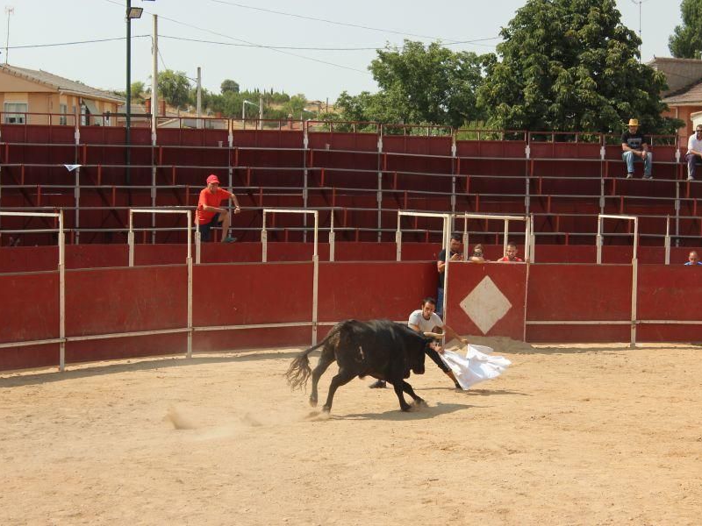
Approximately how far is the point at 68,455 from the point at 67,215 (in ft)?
56.1

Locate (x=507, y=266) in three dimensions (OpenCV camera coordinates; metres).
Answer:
(2.55, 0.05, 18.24)

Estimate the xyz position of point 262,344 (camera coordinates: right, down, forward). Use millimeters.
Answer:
(-1379, 1269, 17532)

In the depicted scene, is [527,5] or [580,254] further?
[527,5]

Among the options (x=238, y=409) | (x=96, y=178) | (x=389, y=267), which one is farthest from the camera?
(x=96, y=178)

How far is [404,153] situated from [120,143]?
7419 millimetres

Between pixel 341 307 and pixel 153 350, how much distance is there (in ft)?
10.3

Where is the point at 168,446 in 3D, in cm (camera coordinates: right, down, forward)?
(-171, 172, 1049)

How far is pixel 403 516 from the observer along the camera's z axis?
807cm

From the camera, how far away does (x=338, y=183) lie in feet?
96.0

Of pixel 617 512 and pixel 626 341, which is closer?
pixel 617 512

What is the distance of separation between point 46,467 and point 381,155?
20927mm

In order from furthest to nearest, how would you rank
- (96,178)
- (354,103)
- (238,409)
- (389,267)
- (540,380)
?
(354,103) → (96,178) → (389,267) → (540,380) → (238,409)

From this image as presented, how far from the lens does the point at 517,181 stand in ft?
99.3

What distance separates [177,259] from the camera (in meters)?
23.6

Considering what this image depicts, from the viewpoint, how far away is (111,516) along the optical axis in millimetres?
8090

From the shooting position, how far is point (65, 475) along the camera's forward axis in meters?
9.33

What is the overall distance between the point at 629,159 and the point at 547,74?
11.2 m

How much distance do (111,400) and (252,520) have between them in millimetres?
5516

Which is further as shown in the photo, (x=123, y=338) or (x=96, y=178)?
(x=96, y=178)

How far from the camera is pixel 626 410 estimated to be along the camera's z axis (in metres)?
12.6

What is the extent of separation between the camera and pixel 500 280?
718 inches

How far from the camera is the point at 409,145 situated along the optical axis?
3019 cm
